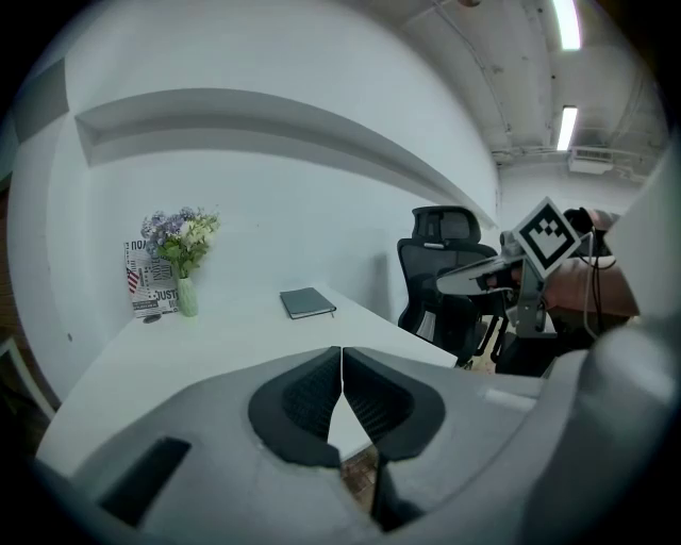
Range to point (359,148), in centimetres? 73.0 cm
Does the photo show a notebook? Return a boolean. True
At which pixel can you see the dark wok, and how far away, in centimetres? No dark wok visible
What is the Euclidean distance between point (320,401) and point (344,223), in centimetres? 75.2 cm
